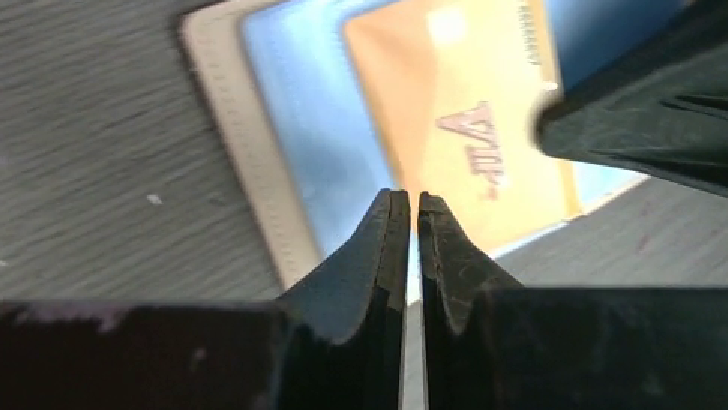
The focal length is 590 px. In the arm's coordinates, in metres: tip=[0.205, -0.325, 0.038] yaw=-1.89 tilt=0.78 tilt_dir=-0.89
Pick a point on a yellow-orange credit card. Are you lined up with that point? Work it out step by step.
Yellow-orange credit card: pixel (461, 117)
Going straight down, the gripper lands at: (381, 185)
Error right in the picture ≈ 0.020 m
Error up in the picture ≈ 0.018 m
Picture right, in the arm's axes = (cos(yaw), sin(yaw)) = (cos(-1.89), sin(-1.89)) = (-0.314, -0.949)
Picture up, in the arm's axes = (-sin(yaw), cos(yaw)) = (0.949, -0.314)
Move = error right * picture right + error up * picture up = 0.020 * (-0.314, -0.949) + 0.018 * (0.949, -0.314) = (0.011, -0.025) m
Goal = tip + move = (0.205, -0.325) + (0.011, -0.025) = (0.216, -0.350) m
Length of the move = sqrt(0.011^2 + (-0.025)^2) = 0.027 m
Lined up (within 0.02 m)? 0.027 >= 0.02, so no
